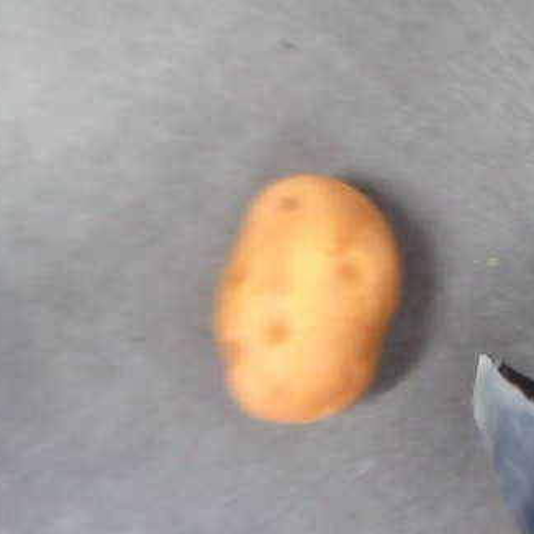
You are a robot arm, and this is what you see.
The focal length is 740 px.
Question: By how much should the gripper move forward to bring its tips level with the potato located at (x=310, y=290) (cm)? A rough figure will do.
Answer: approx. 11cm

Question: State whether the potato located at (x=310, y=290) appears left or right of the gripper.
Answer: right

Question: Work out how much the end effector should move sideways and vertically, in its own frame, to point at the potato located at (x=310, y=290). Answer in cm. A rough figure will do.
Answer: 3cm to the right, 4cm down

